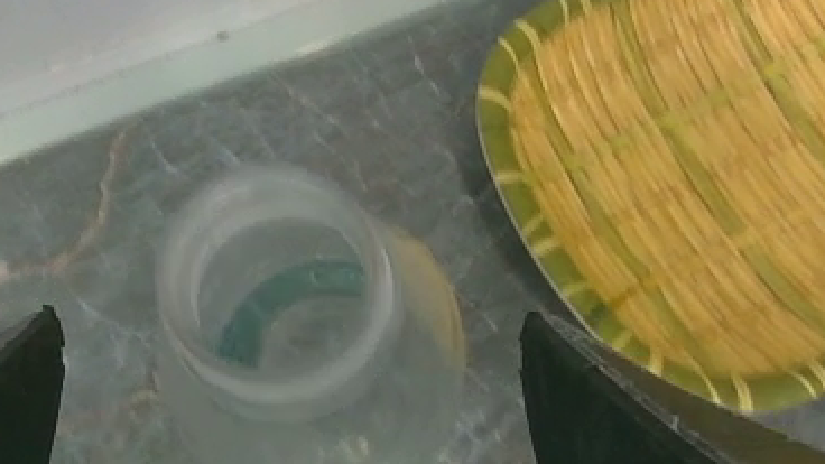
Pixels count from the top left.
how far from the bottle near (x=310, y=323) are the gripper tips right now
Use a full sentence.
The gap between the jaw tips and the bottle near (x=310, y=323) is about 3 cm.
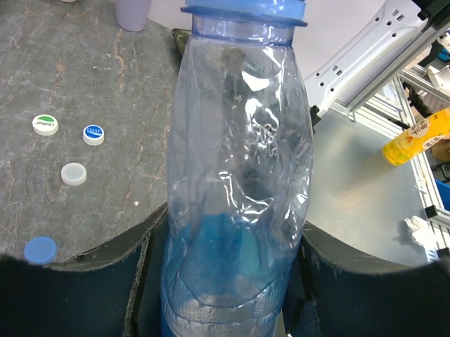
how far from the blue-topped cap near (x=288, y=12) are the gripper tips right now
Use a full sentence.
The gap between the jaw tips and the blue-topped cap near (x=288, y=12) is about 10 cm.
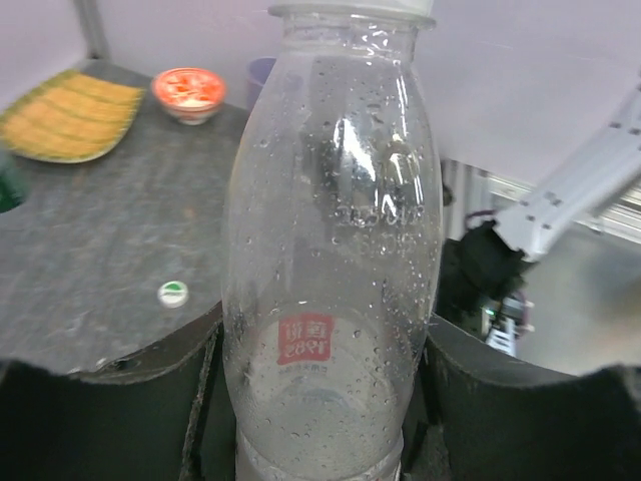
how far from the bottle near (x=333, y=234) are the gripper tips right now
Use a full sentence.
The gap between the jaw tips and the bottle near (x=333, y=234) is about 8 cm.
